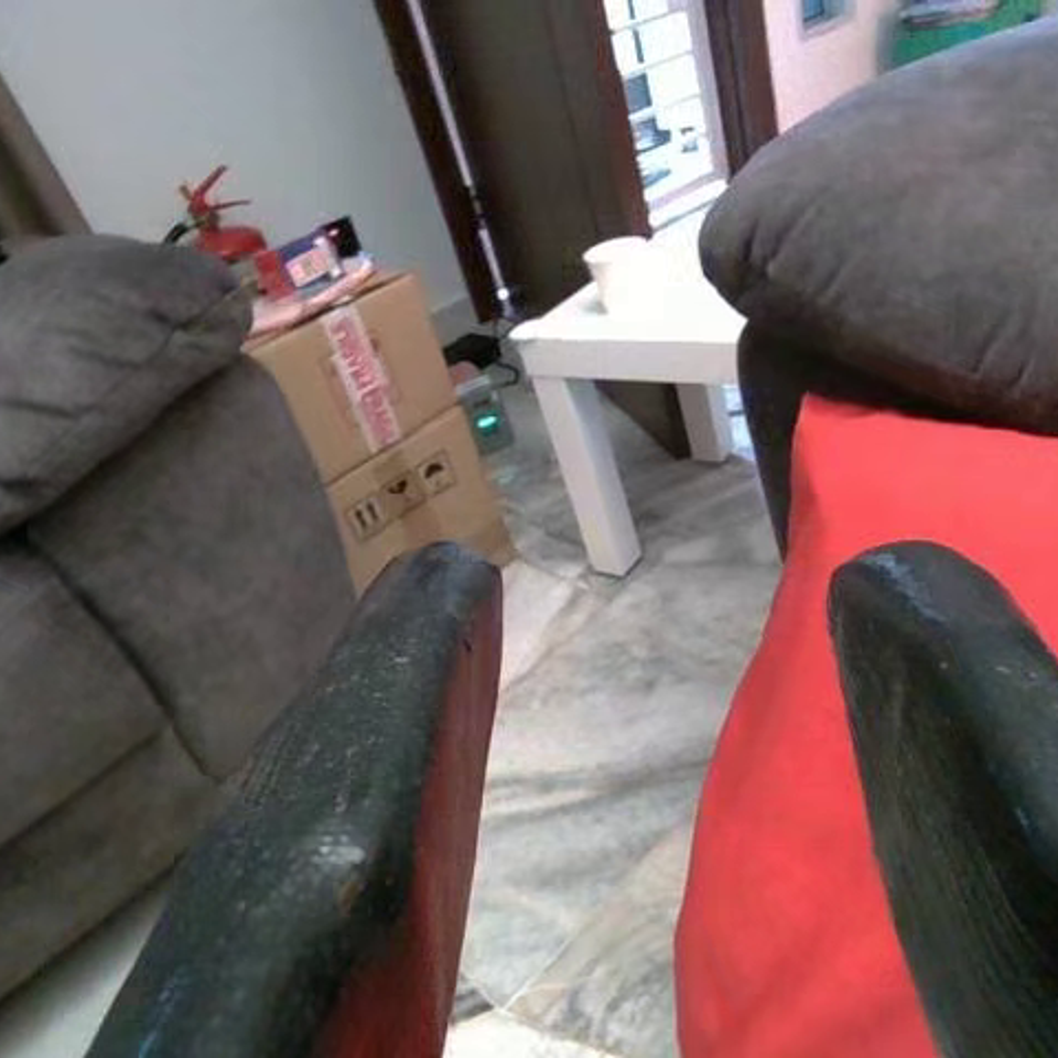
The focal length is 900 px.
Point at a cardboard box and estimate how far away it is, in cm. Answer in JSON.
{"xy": [360, 373], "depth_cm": 101.5}
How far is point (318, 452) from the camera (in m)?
1.003
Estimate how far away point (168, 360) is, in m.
0.666
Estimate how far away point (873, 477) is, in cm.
42.1
